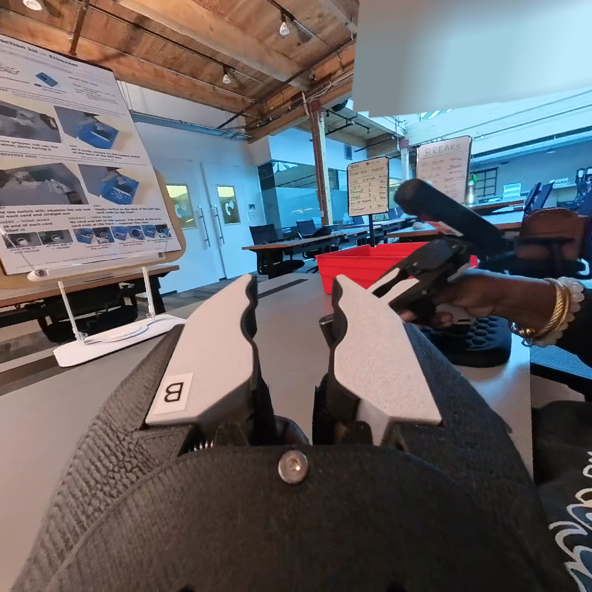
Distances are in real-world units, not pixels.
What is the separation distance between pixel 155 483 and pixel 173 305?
4179 mm

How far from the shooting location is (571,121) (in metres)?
4.685

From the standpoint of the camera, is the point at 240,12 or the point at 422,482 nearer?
the point at 422,482

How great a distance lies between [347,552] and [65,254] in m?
0.589

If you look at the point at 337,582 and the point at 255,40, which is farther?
the point at 255,40

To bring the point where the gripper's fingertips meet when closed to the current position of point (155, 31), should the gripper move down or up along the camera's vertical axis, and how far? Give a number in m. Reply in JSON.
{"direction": "up", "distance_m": 3.267}

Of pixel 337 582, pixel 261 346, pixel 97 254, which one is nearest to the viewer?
pixel 337 582

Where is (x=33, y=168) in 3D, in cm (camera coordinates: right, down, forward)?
(-45.7, -22.2, 43.2)

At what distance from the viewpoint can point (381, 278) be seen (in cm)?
33.2

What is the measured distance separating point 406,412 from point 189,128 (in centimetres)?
579.6

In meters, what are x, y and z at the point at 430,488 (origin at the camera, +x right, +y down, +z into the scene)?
(0.025, 0.036, 0.046)

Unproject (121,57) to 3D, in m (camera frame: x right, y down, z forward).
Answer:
(-2.342, -3.193, 3.330)

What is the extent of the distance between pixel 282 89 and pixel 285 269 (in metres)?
3.850

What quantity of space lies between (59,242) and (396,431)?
596mm

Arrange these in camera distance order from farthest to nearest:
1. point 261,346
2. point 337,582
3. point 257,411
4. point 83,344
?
point 83,344 → point 261,346 → point 257,411 → point 337,582

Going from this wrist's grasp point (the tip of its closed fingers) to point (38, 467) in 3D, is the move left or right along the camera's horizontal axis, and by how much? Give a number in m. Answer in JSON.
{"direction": "left", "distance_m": 0.229}

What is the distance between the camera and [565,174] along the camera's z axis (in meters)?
4.914

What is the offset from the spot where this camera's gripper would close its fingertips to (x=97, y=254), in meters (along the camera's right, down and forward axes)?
(-0.377, -0.069, 0.329)

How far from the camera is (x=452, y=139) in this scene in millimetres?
1266

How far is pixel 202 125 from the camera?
476.3cm

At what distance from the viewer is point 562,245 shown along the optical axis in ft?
4.968

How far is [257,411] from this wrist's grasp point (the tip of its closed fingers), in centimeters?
14.4

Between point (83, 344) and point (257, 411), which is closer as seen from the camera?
point (257, 411)

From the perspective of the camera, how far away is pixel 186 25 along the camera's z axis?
274.3 centimetres

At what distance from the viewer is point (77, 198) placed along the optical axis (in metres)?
0.468

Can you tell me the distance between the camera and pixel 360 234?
389.8 centimetres

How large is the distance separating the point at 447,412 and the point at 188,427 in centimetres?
6.5
